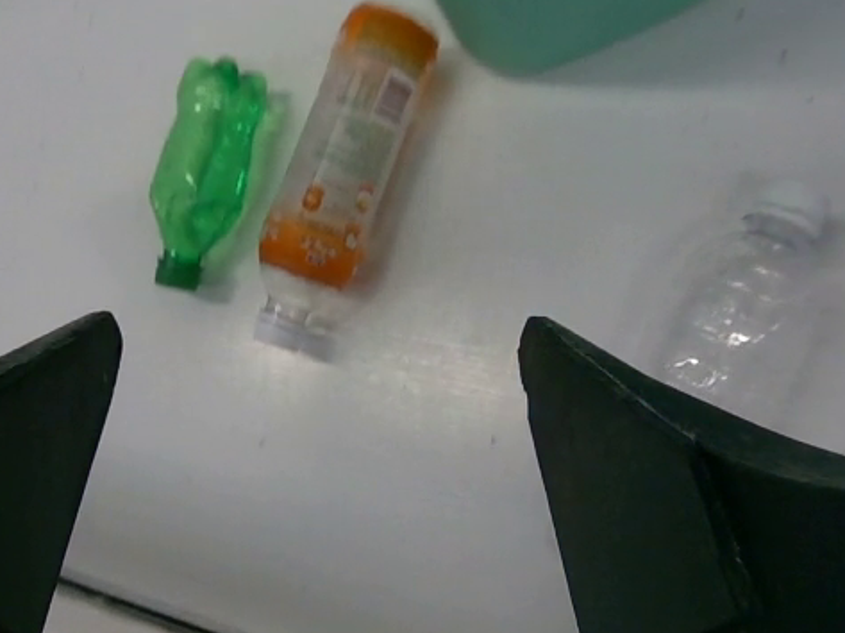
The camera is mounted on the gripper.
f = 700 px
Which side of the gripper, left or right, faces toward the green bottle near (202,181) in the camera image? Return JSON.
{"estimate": "left"}
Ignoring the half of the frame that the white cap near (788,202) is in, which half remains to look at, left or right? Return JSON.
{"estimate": "left"}
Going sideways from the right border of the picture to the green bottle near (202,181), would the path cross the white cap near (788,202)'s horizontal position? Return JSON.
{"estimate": "yes"}
